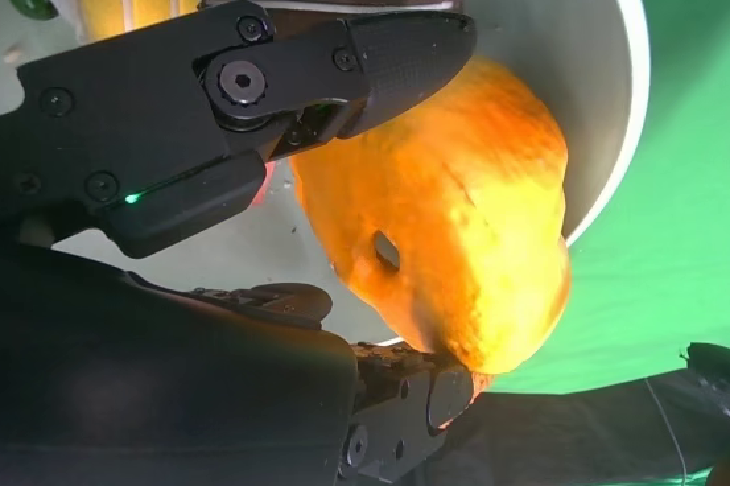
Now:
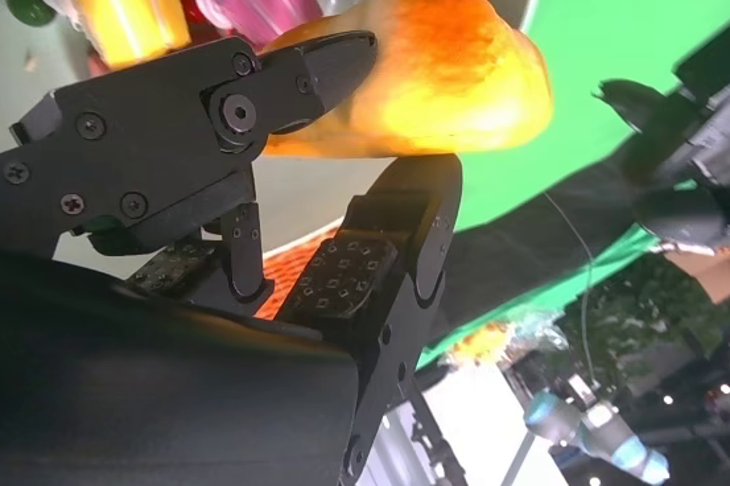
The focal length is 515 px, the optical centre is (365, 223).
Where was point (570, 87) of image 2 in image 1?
[691, 280]
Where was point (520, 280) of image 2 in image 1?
[591, 468]
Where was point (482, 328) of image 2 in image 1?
out of view
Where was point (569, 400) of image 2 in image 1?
out of view
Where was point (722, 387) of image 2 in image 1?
out of view
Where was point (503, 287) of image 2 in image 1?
[569, 469]
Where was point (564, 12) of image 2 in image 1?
[696, 201]
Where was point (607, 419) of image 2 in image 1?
out of view
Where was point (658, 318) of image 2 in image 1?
out of view
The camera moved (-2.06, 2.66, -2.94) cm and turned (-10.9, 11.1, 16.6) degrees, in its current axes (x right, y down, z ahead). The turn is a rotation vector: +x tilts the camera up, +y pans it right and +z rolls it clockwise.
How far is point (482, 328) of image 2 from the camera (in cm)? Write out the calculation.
Same point in image 1: out of view, so can't triangulate
Depth ≈ 95.8 cm
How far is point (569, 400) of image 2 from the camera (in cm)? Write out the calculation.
Same point in image 1: out of view, so can't triangulate
Depth ≈ 140.2 cm
